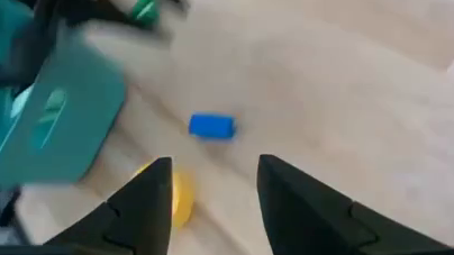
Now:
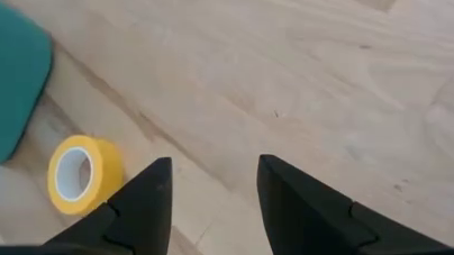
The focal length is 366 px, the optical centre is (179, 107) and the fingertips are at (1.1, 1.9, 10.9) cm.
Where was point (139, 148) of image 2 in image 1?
[210, 180]
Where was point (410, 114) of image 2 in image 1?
out of view
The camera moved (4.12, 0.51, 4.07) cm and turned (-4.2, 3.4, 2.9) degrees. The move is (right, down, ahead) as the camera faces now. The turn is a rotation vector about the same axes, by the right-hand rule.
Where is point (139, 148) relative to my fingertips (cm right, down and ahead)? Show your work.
Match in image 1: (210, 180)
Lens distortion: small
With the camera's turn undone = (210, 180) rotated by (4.2, -3.4, -2.9) degrees = (191, 151)
Shift in x = 191 − 139 = 52 px
Pixels from centre = 191 − 179 = 12 px
Depth = (focal length × move right − pixels from centre × move ahead) ÷ shift = (366 × 4.12 − 12 × 4.07) ÷ 52 = (1507.92 − 48.84) ÷ 52 = 1459.08 ÷ 52 = 28.1 cm
Right of the camera = (x − centre x) × depth ÷ focal length = (139 − 179) × 28.1 ÷ 366 = -3.1 cm
Down from the camera = (y − centre y) × depth ÷ focal length = (148 − 107) × 28.1 ÷ 366 = 3.1 cm
Offset = (right, down, depth) − fingertips = (-3.1, 3.1, 28.1) − (1.1, 1.9, 10.9) = (-4.2, 1.2, 17.2) cm
Would closing now pinch that exact spot? no
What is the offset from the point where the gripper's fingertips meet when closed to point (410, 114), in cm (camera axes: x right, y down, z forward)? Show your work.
Match in image 1: out of view, so can't triangulate
Depth by eye ≈ 19.4 cm
Right of the camera ≈ 12.4 cm
Down from the camera ≈ 0.3 cm
Offset = (right, down, depth) − fingertips = (12.4, 0.3, 19.4) − (1.1, 1.9, 10.9) = (11.3, -1.6, 8.5) cm
Would closing now pinch that exact spot? no
